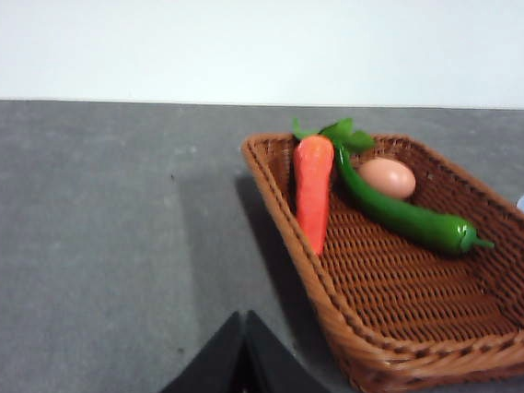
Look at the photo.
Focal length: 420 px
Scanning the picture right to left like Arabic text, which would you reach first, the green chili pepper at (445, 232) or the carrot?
the green chili pepper
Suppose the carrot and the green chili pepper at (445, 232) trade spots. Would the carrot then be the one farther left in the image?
no
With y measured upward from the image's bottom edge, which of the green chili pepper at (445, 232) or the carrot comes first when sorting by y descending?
the carrot
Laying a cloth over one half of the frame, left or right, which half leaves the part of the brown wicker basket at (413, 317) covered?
right
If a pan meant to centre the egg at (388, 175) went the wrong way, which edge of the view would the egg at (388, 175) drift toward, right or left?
right
